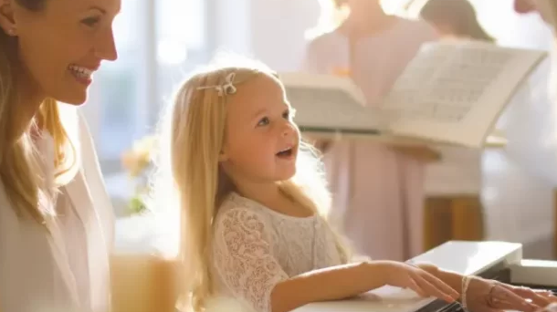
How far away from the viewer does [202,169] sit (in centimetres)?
206

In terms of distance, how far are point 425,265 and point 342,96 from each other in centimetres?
120

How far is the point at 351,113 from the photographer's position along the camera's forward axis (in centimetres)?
289

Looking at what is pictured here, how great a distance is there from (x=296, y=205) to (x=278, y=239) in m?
0.18

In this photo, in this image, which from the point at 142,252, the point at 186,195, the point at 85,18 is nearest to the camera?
the point at 142,252

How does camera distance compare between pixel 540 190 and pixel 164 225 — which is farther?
pixel 540 190

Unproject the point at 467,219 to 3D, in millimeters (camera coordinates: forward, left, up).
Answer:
(3940, -733, -245)

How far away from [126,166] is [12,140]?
1613mm

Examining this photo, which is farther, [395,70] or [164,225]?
[395,70]

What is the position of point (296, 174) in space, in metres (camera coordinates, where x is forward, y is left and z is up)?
(2.24, -0.04, -0.04)

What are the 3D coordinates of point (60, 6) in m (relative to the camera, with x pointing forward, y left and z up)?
(1.64, 0.35, 0.24)

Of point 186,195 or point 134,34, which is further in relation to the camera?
point 134,34

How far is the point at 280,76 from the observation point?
111 inches

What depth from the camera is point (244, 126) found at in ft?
6.83

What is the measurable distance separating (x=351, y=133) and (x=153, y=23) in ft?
7.22

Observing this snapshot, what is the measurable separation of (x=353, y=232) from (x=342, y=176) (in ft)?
0.65

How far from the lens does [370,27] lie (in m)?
3.24

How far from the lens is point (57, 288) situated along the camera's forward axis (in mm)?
1647

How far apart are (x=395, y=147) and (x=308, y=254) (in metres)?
1.25

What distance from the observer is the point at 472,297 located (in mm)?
1651

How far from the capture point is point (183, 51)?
5164 mm

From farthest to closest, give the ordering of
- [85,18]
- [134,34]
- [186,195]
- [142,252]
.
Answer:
[134,34], [186,195], [85,18], [142,252]

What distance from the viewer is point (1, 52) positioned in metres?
1.64
